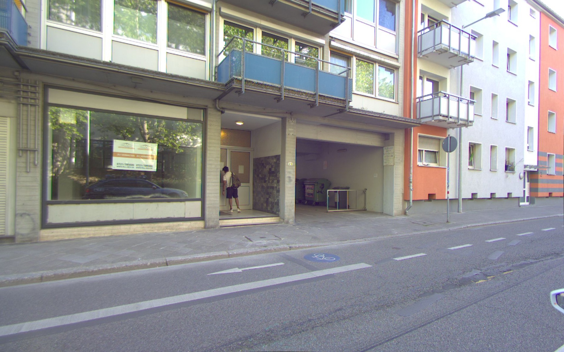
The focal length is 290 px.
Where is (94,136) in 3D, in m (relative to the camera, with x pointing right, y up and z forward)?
(-9.80, 2.05, 14.92)

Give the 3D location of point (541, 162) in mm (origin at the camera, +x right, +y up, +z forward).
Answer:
(17107, 984, 19245)

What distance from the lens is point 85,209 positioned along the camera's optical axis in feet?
22.4

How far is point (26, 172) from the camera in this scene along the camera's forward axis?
621 cm

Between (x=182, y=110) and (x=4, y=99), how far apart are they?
141 inches

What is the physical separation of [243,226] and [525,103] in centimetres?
1982

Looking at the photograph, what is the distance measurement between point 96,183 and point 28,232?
14057 millimetres

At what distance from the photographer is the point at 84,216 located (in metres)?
6.83

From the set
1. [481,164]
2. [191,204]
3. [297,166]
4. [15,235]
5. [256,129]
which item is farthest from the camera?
[297,166]

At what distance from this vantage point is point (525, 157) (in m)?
18.1

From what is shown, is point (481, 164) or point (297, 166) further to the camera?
point (297, 166)

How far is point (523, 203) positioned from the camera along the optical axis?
60.0ft

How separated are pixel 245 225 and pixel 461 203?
11957 mm

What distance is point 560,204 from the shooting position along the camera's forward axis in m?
18.7

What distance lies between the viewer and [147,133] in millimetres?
10738

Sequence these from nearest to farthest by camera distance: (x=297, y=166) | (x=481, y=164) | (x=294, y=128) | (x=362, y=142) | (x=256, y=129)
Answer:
(x=294, y=128) < (x=256, y=129) < (x=362, y=142) < (x=481, y=164) < (x=297, y=166)

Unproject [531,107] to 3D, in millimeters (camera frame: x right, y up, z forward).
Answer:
(15907, 4370, 18581)

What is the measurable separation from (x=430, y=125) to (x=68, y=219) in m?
13.6

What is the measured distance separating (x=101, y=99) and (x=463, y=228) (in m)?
11.4

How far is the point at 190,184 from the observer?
9060mm

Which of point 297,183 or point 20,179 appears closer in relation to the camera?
point 20,179

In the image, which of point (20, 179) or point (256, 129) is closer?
point (20, 179)

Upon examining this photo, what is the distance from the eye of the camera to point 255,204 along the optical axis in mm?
11602
